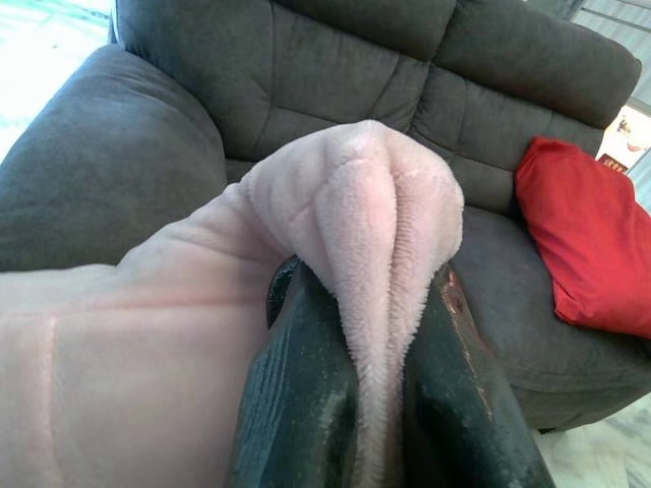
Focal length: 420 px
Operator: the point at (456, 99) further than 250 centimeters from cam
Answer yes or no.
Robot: No
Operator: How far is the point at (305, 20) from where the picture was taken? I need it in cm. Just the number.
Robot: 85.7
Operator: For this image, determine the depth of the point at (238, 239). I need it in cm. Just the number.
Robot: 11.5
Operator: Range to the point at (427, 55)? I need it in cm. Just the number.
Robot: 99.1
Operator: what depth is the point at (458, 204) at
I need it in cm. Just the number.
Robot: 7.5
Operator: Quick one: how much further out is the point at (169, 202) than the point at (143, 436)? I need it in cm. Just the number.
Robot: 40.4
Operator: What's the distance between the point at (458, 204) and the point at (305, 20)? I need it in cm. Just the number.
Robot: 90.7
